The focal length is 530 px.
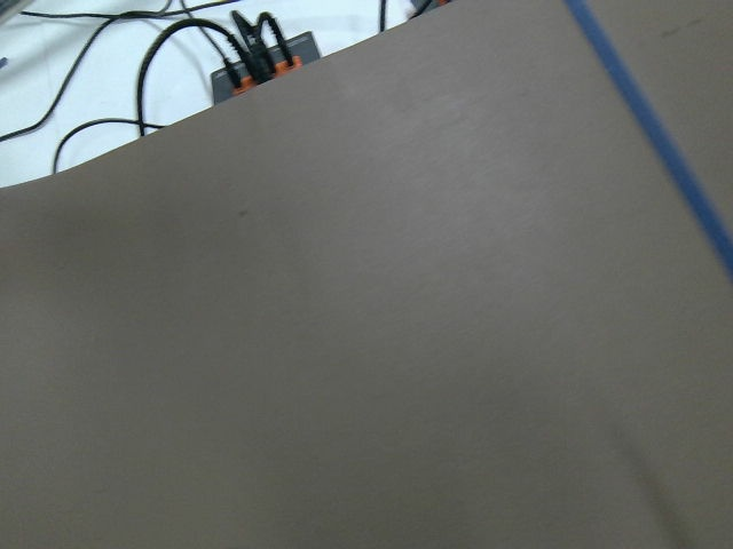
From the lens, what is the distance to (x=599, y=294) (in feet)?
0.814

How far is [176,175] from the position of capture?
1.023ft

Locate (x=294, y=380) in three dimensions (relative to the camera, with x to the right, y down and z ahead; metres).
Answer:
(-0.036, 0.053, 0.259)

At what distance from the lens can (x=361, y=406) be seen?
0.249 meters

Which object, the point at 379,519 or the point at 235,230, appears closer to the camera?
the point at 379,519

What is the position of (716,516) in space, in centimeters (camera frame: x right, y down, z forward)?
(14.1, 9.8, 21.2)

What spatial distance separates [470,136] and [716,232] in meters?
0.127

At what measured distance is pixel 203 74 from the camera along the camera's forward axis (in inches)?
17.89

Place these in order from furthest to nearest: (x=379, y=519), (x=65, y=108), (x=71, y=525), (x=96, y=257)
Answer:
(x=65, y=108), (x=96, y=257), (x=71, y=525), (x=379, y=519)

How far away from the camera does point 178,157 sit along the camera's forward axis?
1.035 feet

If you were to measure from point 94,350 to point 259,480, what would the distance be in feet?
0.385

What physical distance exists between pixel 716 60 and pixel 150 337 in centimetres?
33.1

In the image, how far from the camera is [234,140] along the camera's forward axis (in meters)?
0.312

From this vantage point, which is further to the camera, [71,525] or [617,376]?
[71,525]

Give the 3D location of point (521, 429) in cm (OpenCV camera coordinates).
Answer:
(6.8, 7.0, 23.5)

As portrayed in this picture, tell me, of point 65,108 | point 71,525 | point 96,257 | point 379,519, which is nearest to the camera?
point 379,519

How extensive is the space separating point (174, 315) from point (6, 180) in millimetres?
314

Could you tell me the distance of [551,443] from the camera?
0.231 m

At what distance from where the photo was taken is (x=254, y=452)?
0.826 feet

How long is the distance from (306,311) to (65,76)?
1.320 feet

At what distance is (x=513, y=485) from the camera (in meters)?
0.228

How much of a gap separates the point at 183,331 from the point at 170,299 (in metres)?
0.021

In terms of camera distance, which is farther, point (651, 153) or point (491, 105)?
point (491, 105)
